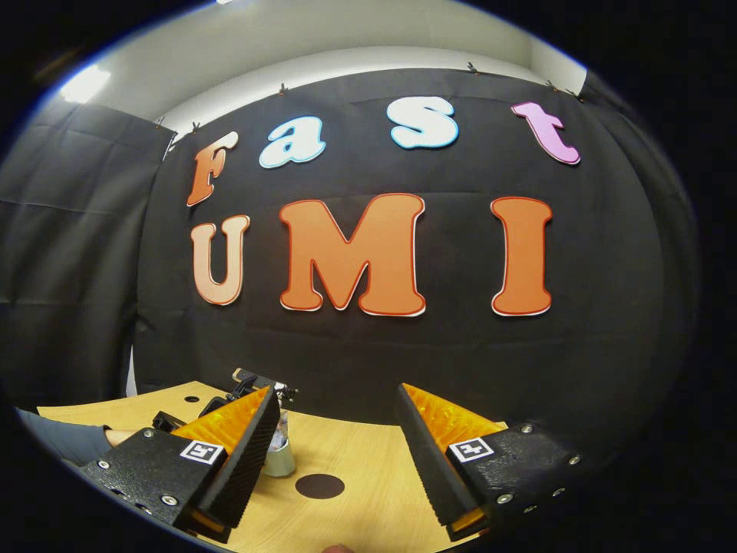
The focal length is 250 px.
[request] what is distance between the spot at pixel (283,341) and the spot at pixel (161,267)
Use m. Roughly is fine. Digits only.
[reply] 0.62
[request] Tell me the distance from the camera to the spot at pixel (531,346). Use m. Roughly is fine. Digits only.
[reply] 0.45
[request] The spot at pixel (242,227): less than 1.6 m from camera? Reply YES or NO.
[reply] YES
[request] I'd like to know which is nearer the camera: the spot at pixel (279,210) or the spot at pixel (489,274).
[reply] spot at pixel (489,274)
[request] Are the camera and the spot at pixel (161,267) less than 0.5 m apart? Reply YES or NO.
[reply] NO
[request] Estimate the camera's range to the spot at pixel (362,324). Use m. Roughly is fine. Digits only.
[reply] 0.54
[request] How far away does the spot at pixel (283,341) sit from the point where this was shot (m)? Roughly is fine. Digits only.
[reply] 0.59
